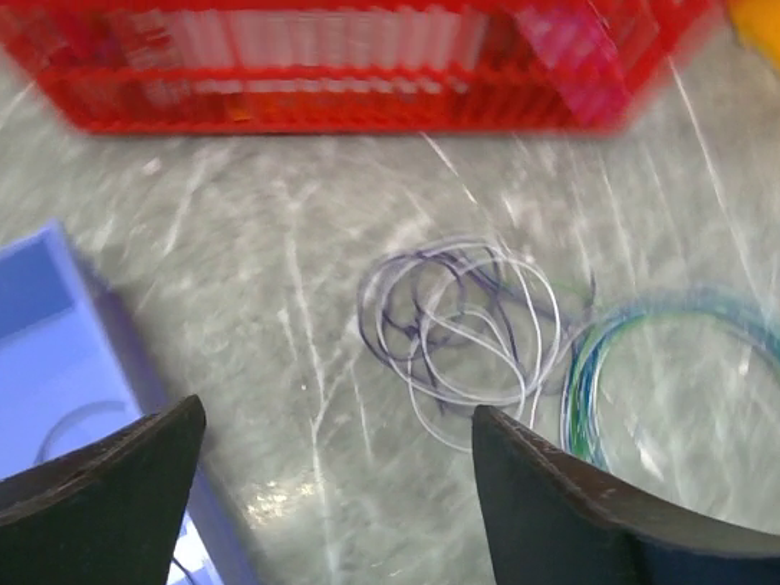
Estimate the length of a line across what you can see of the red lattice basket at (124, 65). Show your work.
Actual size ≈ 36.6 cm
Edges: (22, 66), (661, 66)
Size in pixels = 661 - 22 = 639 px
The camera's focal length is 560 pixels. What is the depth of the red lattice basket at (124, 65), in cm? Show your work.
Distance from the camera = focal length × actual size / size in pixels = 560 × 36.6 / 639 = 32.1 cm
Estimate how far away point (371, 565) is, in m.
0.296
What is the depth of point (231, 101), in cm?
34.8
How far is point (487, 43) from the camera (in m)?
0.303
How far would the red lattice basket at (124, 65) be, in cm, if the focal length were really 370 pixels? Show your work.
Distance from the camera = focal length × actual size / size in pixels = 370 × 36.6 / 639 = 21.2 cm
